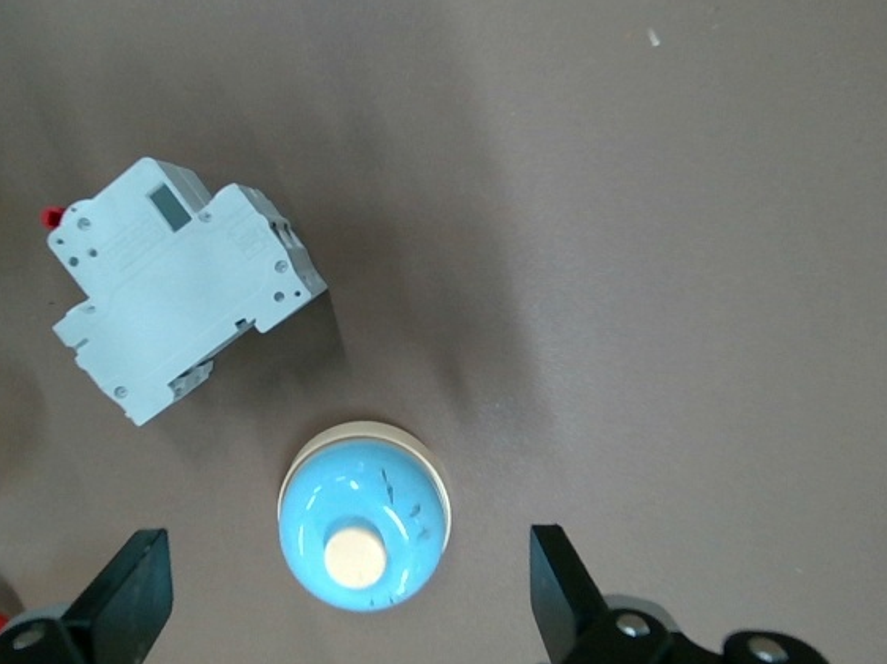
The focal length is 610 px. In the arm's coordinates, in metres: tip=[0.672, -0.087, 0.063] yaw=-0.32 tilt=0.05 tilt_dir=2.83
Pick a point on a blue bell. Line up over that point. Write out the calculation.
Blue bell: at (360, 535)
Spot straight below the gripper: (361, 486)
Offset right in the picture ~ 0.000 m
Offset up in the picture ~ -0.014 m
Picture right, in the arm's axes = (cos(yaw), sin(yaw)) = (cos(-0.32), sin(-0.32)) = (0.949, -0.315)
Picture up, in the arm's axes = (-sin(yaw), cos(yaw)) = (0.315, 0.949)
Move = offset right * picture right + offset up * picture up = 0.000 * (0.949, -0.315) + (-0.014) * (0.315, 0.949) = (-0.004, -0.013) m
Goal = tip + move = (0.672, -0.087) + (-0.004, -0.013) = (0.668, -0.100) m
Distance to move = sqrt((-0.004)**2 + (-0.013)**2) = 0.014 m
Lined up to begin with (within 0.02 m)? 0.014 < 0.02, so yes
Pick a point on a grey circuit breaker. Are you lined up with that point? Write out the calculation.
Grey circuit breaker: at (180, 281)
Spot straight below the gripper: (361, 486)
Offset right in the picture ~ -0.055 m
Offset up in the picture ~ 0.067 m
Picture right, in the arm's axes = (cos(yaw), sin(yaw)) = (cos(-0.32), sin(-0.32)) = (0.949, -0.315)
Picture up, in the arm's axes = (-sin(yaw), cos(yaw)) = (0.315, 0.949)
Move = offset right * picture right + offset up * picture up = -0.055 * (0.949, -0.315) + 0.067 * (0.315, 0.949) = (-0.031, 0.081) m
Goal = tip + move = (0.672, -0.087) + (-0.031, 0.081) = (0.641, -0.006) m
Distance to move = sqrt((-0.031)**2 + 0.081**2) = 0.087 m
Lined up (within 0.02 m)? 0.087 >= 0.02, so no
